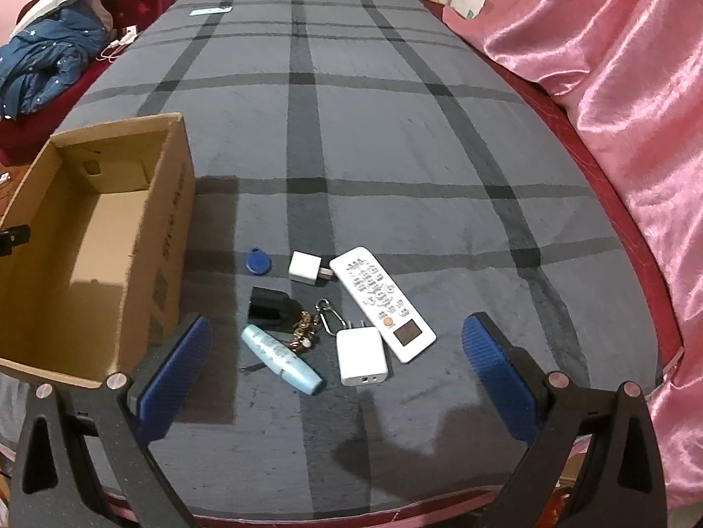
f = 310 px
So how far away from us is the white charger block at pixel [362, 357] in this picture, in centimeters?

26.3 cm.

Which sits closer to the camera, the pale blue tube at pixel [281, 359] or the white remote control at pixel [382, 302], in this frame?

The pale blue tube.

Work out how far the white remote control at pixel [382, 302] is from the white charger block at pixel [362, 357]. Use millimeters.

65 mm.

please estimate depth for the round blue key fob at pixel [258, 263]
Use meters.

0.331 m.

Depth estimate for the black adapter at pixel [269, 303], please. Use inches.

11.1 in.

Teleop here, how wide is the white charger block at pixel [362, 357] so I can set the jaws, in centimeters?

4.5 cm.

